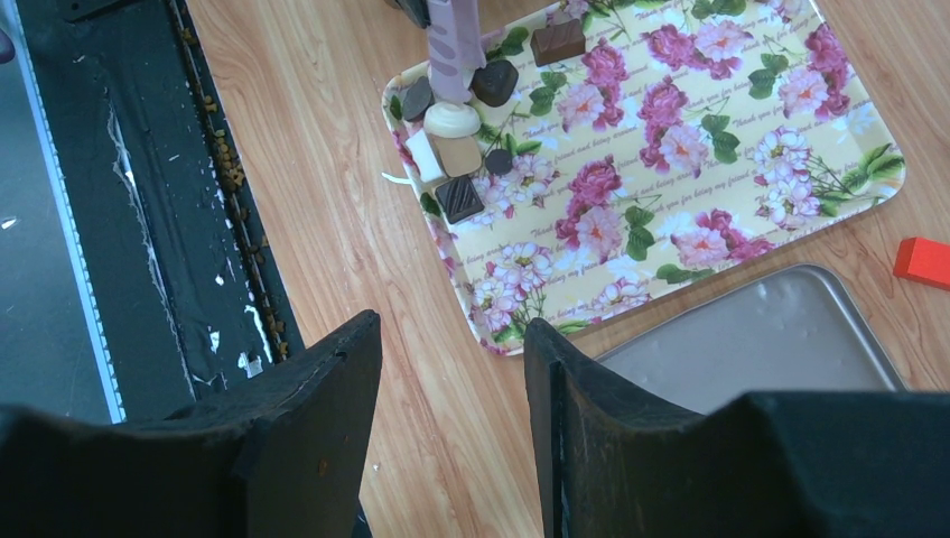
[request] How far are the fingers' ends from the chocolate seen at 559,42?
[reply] 10.3 in.
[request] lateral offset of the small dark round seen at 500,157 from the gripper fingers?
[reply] 1.0 in to the right.
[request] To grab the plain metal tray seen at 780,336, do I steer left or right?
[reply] Right.
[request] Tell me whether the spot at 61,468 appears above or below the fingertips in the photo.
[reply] Below.
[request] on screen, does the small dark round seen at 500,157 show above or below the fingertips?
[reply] Above.
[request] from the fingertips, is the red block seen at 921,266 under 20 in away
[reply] Yes.
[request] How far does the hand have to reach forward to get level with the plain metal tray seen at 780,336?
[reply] 3.2 in.
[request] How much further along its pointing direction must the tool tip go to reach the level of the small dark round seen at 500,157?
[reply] 7.4 in.
